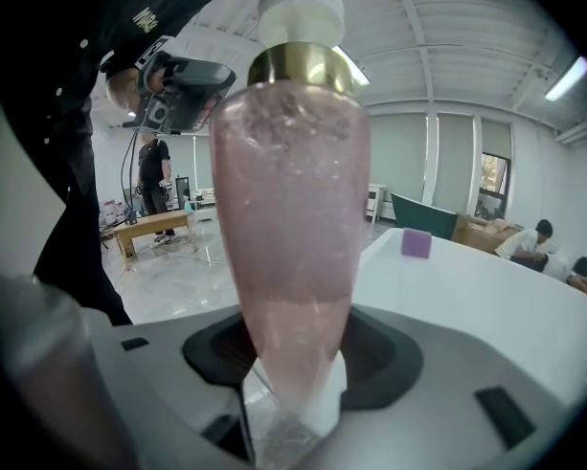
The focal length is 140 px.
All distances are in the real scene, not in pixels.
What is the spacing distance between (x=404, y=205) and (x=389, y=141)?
1.68 meters

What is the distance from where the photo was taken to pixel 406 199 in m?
2.07

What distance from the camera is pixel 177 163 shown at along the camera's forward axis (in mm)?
3838

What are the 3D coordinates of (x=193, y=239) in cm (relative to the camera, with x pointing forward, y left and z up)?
(171.3, 131.8, -6.3)

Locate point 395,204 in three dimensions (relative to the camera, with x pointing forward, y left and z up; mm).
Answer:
(2264, -1867, 564)

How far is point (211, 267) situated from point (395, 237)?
5.084ft

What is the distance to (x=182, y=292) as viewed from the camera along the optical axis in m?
1.00

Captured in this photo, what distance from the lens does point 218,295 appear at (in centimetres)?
101.6

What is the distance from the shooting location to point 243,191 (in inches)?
3.32

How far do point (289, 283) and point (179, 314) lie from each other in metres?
1.20

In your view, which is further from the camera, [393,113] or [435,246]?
[393,113]

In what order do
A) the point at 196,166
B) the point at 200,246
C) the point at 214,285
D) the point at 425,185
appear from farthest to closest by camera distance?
the point at 196,166 > the point at 425,185 > the point at 200,246 > the point at 214,285

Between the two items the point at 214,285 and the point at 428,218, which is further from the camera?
the point at 428,218

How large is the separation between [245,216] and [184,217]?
1.83m

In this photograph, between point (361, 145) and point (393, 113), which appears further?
point (393, 113)

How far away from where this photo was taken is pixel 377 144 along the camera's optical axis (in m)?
2.75

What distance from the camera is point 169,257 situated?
1495 millimetres

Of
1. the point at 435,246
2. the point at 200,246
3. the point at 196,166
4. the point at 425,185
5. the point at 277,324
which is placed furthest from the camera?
the point at 196,166

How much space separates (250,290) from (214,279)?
1338 mm

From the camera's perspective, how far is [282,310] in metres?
0.09

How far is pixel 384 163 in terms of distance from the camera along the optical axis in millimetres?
2768

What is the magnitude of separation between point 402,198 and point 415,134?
1.65m

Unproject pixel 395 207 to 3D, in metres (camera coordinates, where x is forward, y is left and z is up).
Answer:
(2.282, -1.878, 0.514)
